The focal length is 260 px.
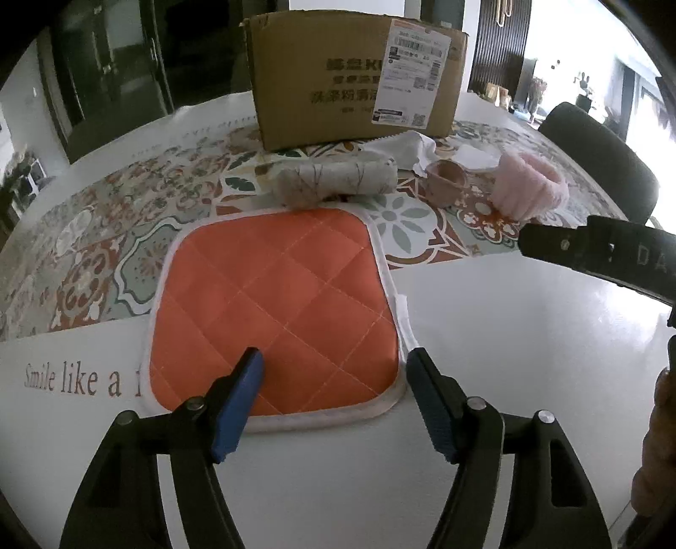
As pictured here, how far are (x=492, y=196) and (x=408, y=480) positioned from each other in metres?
0.22

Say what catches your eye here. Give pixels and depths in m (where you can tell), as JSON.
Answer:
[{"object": "rolled pale printed cloth", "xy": [333, 179], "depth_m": 0.162}, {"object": "patterned floral runner", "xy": [106, 237]}, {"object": "orange quilted pot holder", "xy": [275, 312], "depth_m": 0.136}, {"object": "white table", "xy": [528, 338], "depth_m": 0.128}]

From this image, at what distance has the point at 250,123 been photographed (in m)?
0.31

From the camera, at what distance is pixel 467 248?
6.57 inches

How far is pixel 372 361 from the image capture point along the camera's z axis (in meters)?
0.12

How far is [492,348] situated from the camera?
0.413 ft

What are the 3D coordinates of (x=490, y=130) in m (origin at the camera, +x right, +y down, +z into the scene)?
(0.269, -0.272, 0.329)

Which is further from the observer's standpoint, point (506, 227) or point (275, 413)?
point (506, 227)

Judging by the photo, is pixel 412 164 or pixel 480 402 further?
pixel 412 164

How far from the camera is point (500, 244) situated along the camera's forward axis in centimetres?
17.1

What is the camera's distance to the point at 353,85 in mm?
197

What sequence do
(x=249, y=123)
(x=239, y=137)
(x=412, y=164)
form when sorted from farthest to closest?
(x=249, y=123)
(x=239, y=137)
(x=412, y=164)

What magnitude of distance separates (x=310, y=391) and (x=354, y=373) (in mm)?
22

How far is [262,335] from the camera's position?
12.8 cm

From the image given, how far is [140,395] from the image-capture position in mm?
108

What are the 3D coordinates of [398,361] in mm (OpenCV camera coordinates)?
(31, 37, 121)

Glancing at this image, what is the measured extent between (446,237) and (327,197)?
9.3 centimetres
